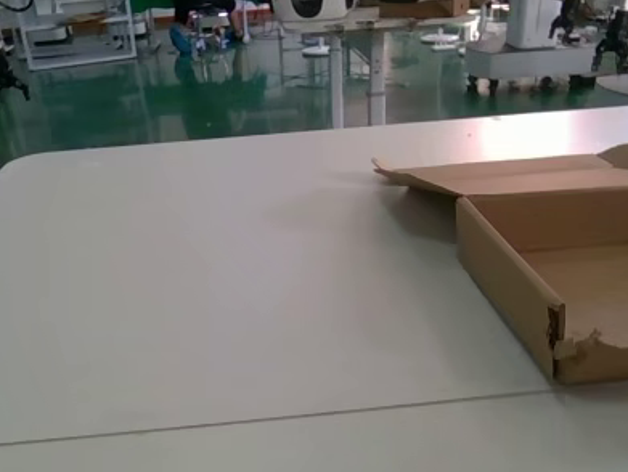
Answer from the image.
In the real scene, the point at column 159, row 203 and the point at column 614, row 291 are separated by 44.5cm, point to point.
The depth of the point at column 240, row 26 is 523.8cm.
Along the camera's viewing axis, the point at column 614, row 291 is 47.5cm out.
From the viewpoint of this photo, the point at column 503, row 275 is 43.3cm away.
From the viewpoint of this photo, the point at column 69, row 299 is 49.8cm away.
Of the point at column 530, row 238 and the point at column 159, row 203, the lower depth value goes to the point at column 530, row 238.
